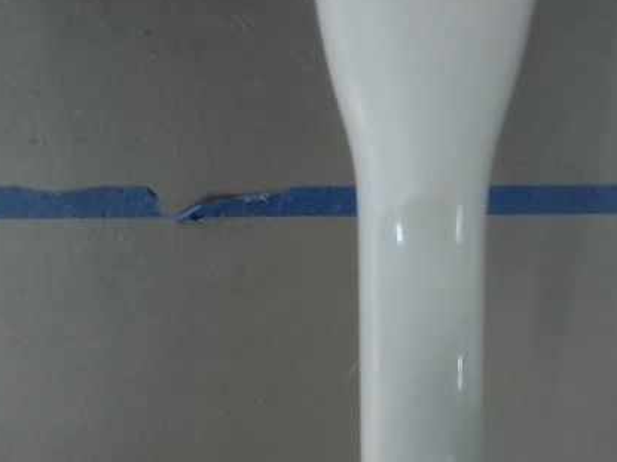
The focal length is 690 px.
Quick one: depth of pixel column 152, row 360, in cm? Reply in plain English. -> 23.3 cm or so.
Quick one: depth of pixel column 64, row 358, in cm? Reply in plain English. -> 23.1 cm or so.
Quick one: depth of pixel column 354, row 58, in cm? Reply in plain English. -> 12.7 cm or so.
